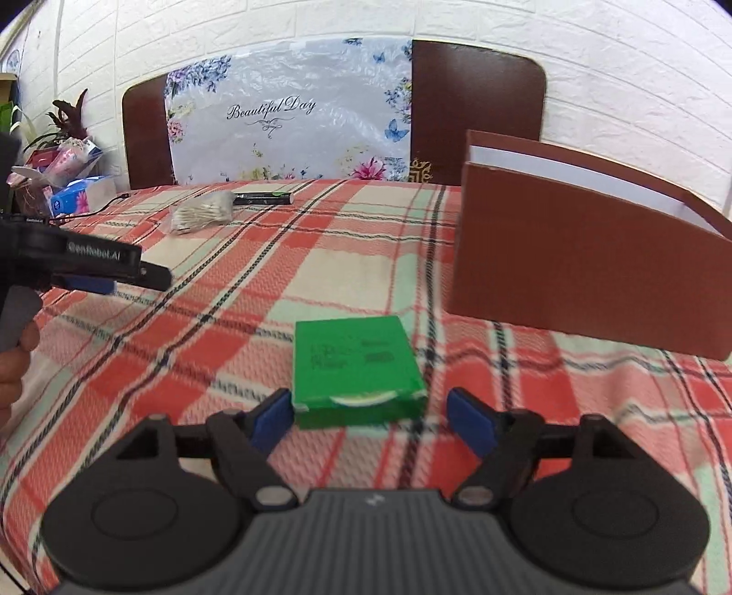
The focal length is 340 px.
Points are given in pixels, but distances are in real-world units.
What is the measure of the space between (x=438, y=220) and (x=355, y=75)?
27.0 cm

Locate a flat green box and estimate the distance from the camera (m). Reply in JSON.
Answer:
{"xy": [355, 362], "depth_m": 0.138}

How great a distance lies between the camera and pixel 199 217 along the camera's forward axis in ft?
1.066

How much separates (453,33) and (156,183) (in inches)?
24.02

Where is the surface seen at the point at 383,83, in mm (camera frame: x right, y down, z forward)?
(13, -333, 405)

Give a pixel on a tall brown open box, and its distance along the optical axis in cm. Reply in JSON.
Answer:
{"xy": [586, 275], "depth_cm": 17.2}

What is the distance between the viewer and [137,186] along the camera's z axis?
566mm

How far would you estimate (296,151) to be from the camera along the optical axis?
1.586 feet

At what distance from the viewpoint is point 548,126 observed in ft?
1.333

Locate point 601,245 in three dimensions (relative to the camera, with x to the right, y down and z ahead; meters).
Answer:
(0.127, -0.040, 0.157)

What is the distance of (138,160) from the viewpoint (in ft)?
1.744

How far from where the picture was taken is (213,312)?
0.208 meters

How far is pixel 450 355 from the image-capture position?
0.592 ft

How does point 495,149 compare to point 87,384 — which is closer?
point 87,384

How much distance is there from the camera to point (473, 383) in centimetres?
16.4

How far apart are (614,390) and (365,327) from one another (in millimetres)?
141

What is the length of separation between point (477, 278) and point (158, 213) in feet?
1.397

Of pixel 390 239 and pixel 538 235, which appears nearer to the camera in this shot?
pixel 538 235

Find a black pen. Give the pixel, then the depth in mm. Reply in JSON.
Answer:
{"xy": [263, 198], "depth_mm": 379}

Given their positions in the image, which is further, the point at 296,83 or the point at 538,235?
the point at 296,83
